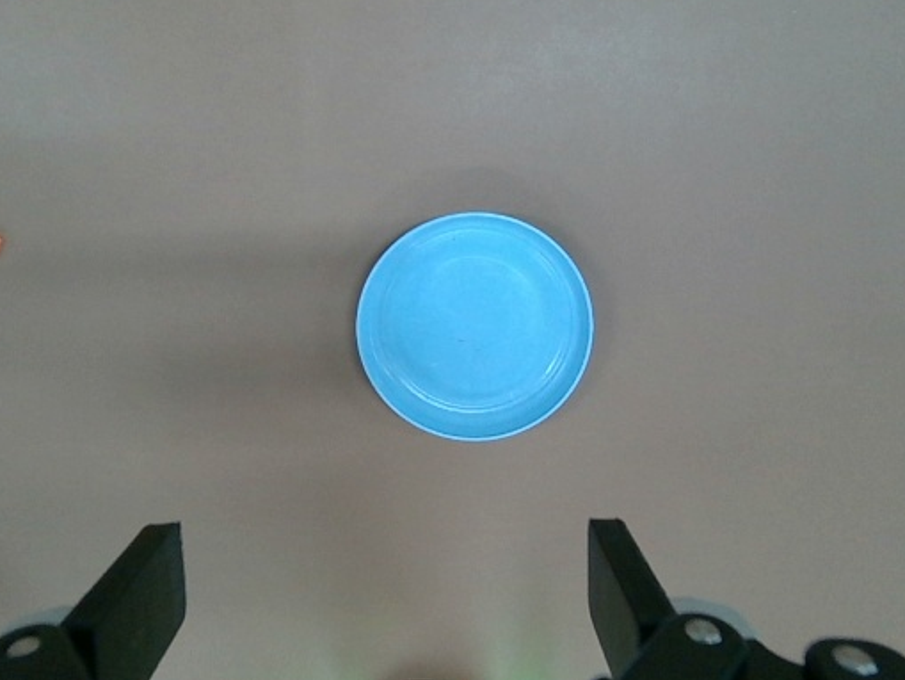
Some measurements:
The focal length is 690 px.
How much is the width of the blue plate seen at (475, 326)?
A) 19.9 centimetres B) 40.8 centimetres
A)
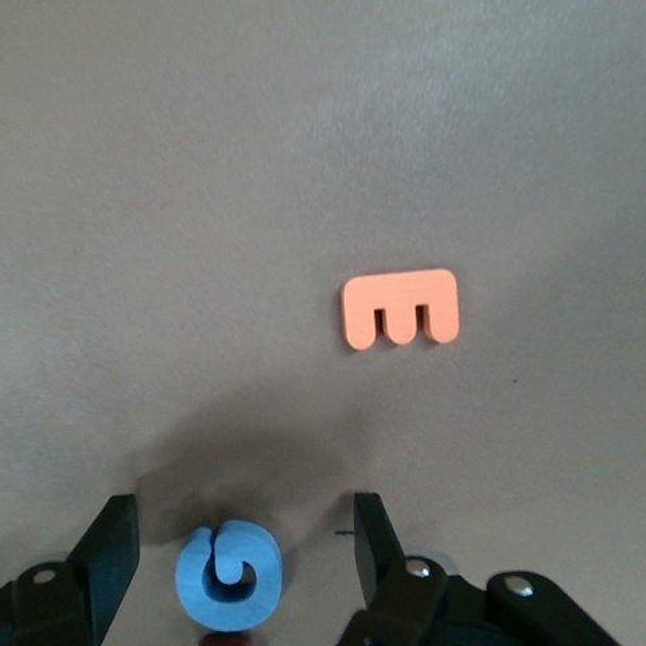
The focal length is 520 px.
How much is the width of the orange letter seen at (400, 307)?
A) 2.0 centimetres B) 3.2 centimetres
A)
